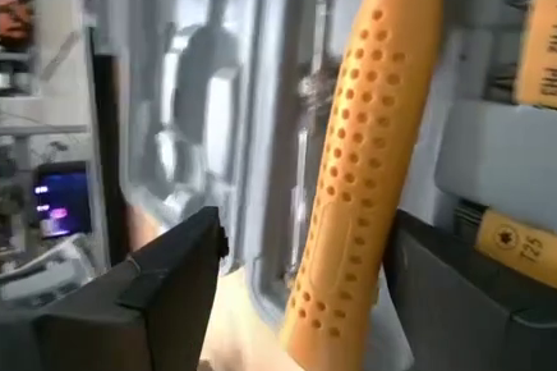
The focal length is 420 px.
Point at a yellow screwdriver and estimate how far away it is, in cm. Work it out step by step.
Position in the image: (390, 59)
Opposite edges: (326, 138), (409, 158)
Size in the image = sqrt((409 - 326)^2 + (158 - 138)^2) = 85 px
True size: about 1.9 cm
Distance from the camera = focal length * true size / size in the image = 420 * 1.9 / 85 = 9.4 cm
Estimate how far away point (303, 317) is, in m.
0.099
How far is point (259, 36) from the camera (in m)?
0.131
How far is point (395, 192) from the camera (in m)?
0.092
